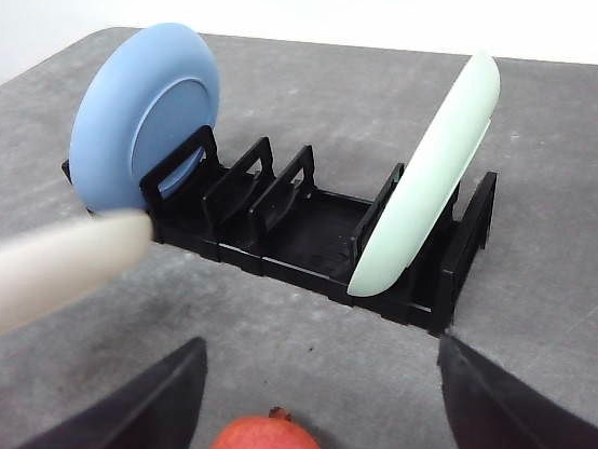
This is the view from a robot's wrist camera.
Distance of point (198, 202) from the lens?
around 53.0 cm
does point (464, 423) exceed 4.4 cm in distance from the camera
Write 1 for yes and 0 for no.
1
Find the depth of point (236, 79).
around 75.6 cm
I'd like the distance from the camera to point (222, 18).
around 87.3 cm
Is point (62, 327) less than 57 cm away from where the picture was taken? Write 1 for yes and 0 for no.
1
